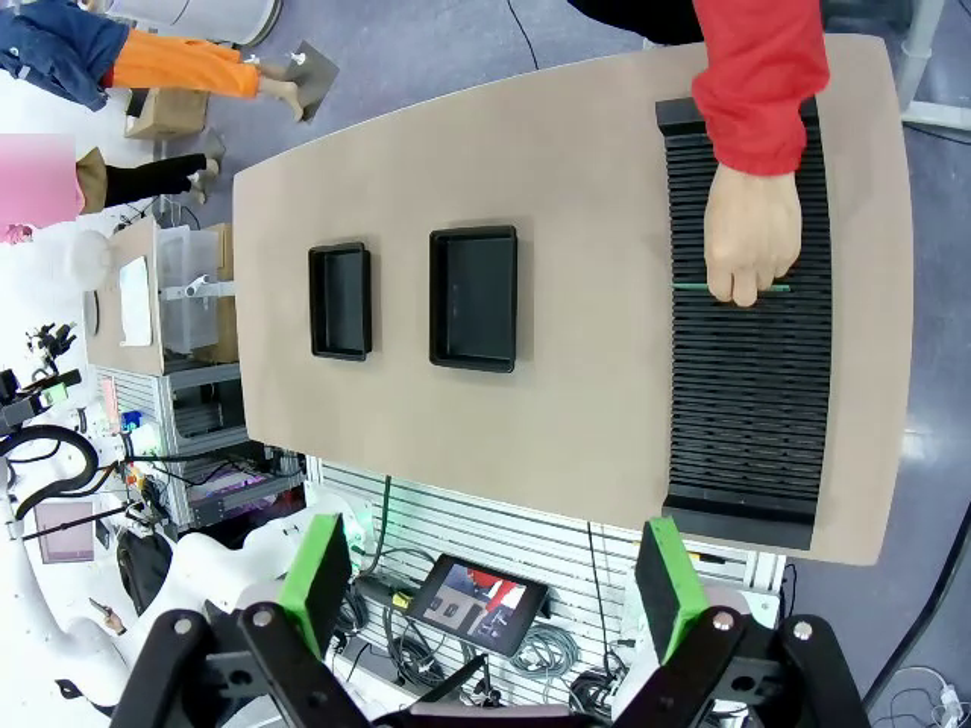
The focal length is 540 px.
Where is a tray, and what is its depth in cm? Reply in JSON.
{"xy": [474, 258], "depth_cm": 73.9}
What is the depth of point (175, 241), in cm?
197.7
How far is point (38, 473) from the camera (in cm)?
207.4
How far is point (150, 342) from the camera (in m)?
1.750
